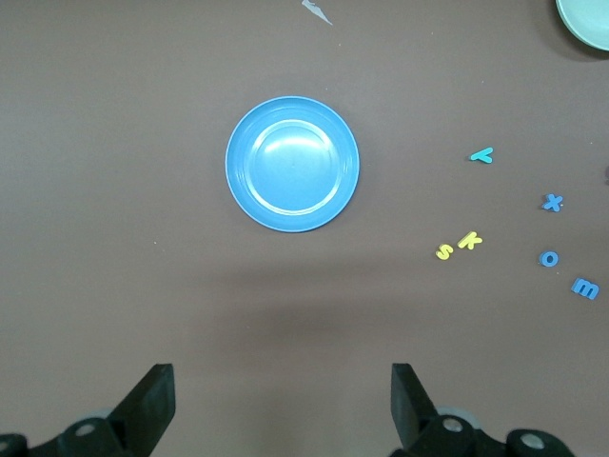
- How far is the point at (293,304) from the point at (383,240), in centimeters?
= 17.6
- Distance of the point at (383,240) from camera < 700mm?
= Yes.
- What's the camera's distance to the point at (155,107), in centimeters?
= 55.8
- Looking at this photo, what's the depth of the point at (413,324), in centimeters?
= 59.8
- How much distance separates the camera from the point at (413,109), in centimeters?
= 55.1
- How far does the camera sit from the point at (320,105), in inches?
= 20.9
